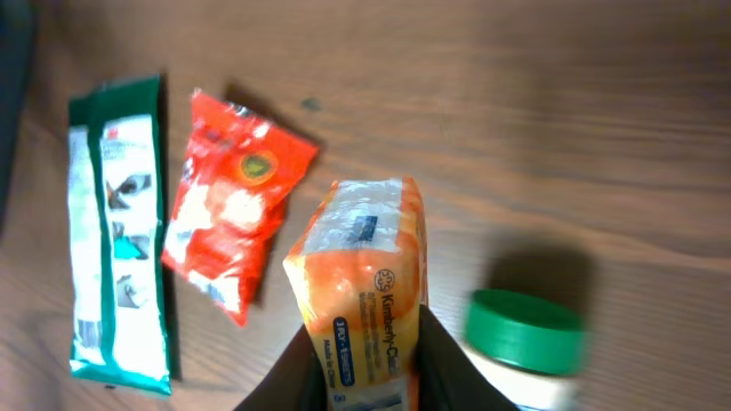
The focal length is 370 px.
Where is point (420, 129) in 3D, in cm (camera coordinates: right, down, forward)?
(4.3, -5.4, 26.8)

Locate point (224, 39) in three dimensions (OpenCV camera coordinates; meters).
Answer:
(-0.122, -0.146, 0.327)

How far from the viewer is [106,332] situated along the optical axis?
0.362m

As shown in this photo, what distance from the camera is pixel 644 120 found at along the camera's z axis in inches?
8.74

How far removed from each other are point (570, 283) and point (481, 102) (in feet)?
0.436

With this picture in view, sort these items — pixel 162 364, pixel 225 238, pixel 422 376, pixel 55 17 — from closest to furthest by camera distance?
pixel 422 376, pixel 225 238, pixel 162 364, pixel 55 17

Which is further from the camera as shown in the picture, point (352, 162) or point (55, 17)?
point (55, 17)

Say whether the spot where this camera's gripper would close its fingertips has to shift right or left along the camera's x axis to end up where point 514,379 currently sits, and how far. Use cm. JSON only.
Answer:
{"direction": "right", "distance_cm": 7.8}

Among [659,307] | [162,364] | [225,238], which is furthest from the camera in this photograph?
[162,364]

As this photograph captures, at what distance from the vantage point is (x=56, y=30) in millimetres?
402

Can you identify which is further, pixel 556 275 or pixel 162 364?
pixel 162 364

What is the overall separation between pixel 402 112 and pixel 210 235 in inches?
7.15

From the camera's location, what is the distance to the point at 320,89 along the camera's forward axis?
0.296 metres

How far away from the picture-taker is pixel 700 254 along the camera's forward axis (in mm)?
214

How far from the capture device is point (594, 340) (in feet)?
0.763

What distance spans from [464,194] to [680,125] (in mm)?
130

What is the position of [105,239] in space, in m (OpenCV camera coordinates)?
(-0.252, 0.035, 0.361)

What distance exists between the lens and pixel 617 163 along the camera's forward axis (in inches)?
8.94

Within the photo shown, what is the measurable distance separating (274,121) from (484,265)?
0.201 m

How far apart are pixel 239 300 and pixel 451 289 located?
166 mm

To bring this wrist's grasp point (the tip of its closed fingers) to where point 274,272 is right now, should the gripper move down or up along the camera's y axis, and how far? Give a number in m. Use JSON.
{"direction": "down", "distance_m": 0.023}

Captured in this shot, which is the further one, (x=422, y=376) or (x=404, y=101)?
(x=404, y=101)

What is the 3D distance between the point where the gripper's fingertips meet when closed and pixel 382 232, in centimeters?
3.8

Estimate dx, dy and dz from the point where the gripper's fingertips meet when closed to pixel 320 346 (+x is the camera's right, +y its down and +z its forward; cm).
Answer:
(-0.8, -0.8, -2.6)

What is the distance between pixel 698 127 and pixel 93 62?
518 millimetres

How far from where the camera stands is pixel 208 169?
29.2 centimetres

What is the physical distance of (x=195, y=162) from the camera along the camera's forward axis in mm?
296
